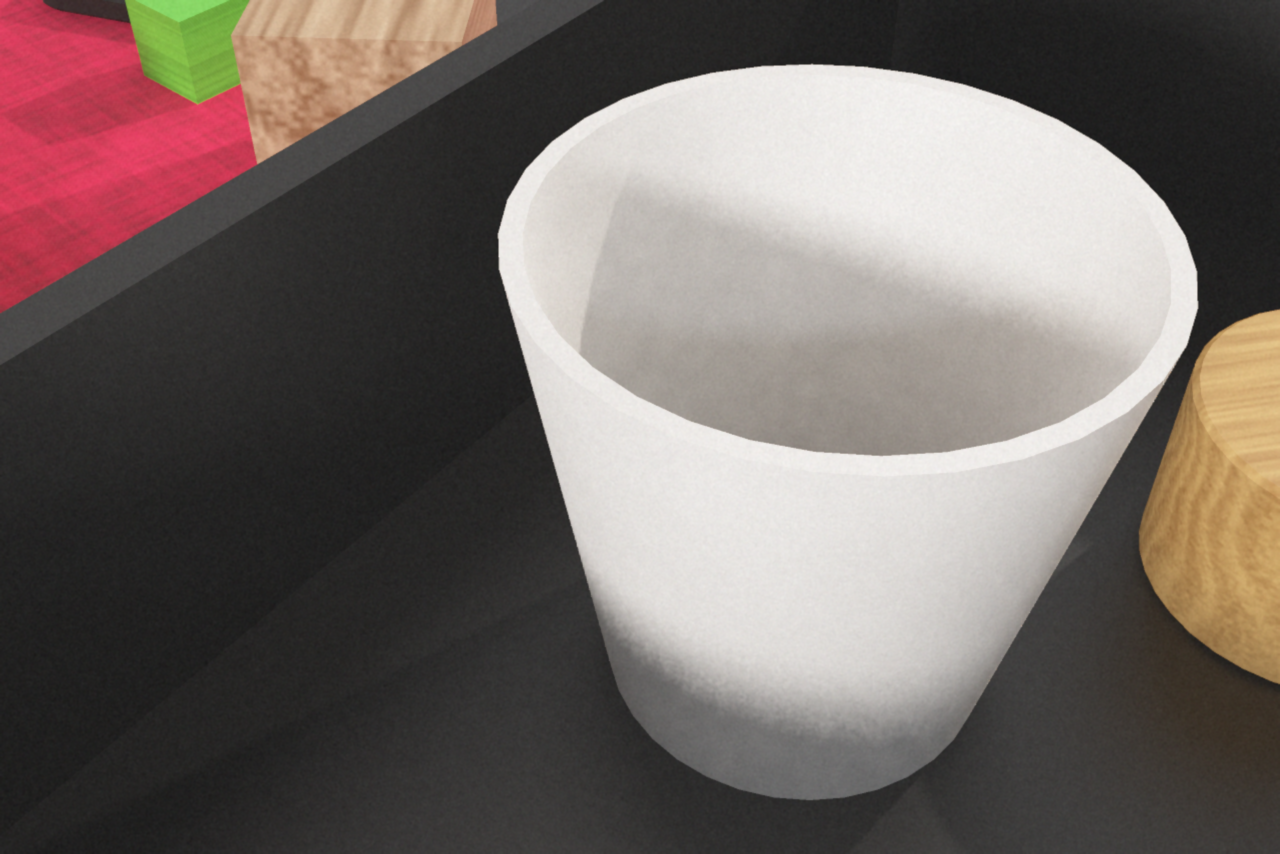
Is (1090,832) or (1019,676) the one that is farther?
(1019,676)

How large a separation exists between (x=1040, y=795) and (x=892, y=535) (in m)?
0.08

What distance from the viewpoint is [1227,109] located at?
1.011 feet

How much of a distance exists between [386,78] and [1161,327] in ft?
0.59

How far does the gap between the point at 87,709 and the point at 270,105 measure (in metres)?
0.14

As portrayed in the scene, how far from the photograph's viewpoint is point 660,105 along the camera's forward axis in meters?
0.21

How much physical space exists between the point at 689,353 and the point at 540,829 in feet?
0.25

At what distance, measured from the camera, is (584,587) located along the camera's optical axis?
243mm

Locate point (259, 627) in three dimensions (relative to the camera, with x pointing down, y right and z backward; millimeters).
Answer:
(33, -62, -237)

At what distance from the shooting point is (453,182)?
0.23 meters

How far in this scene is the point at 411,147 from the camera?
220 mm

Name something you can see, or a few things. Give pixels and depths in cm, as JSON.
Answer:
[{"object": "cup", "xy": [838, 337], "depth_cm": 23.3}]

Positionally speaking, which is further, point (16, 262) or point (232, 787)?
point (16, 262)

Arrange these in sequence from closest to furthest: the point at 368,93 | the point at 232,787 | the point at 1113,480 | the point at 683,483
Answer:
the point at 683,483 → the point at 232,787 → the point at 1113,480 → the point at 368,93

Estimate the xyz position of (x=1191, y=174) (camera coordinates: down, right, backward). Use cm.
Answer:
(-5.6, 12.3, -32.1)

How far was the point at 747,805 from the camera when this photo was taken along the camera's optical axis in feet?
0.70

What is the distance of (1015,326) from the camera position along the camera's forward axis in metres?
0.21

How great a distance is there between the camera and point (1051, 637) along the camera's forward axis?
0.774 feet
